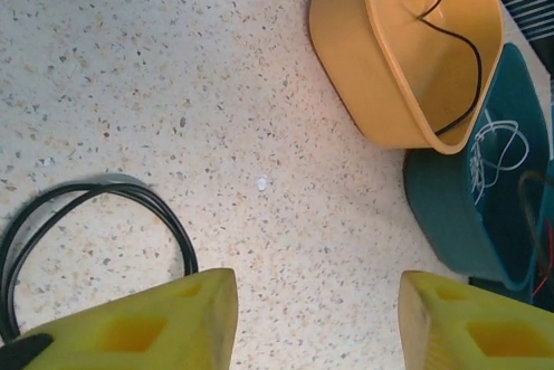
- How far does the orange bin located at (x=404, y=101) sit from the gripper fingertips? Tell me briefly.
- Looks like 8.3 in.
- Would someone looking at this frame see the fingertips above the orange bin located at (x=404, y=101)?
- No.
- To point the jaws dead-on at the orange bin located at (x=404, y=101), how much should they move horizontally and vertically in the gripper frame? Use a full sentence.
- The gripper should go 2.2 in to the right and 1.5 in down.
